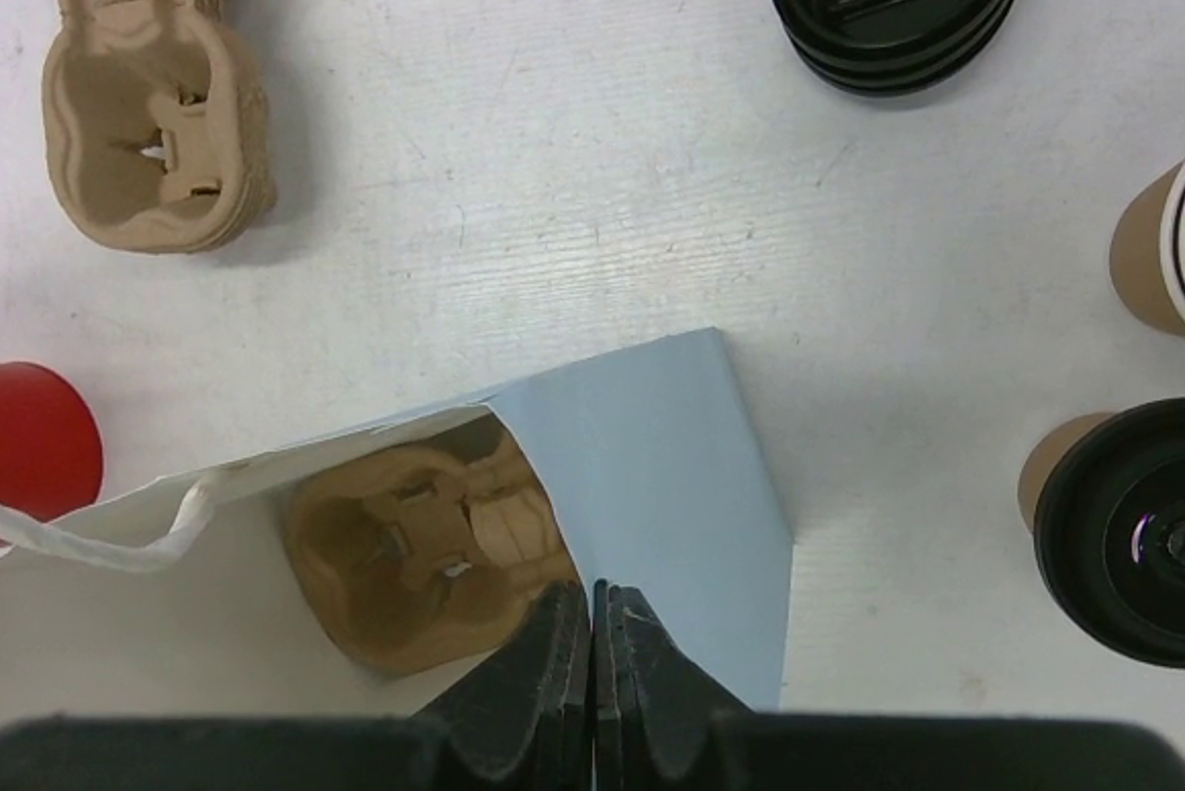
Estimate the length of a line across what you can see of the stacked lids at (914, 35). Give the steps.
Real span: about 7.5 cm
Opposite edges: (789, 35), (993, 35)
Span in pixels = 993 - 789 = 204 px
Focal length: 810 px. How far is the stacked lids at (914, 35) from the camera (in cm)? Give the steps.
Distance from the camera = focal length * real span / span in pixels = 810 * 7.5 / 204 = 29.8 cm
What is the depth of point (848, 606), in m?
0.38
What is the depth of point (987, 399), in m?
0.35
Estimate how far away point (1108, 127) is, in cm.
32.0
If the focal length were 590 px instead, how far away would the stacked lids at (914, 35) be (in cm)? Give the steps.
Distance from the camera = focal length * real span / span in pixels = 590 * 7.5 / 204 = 21.7 cm
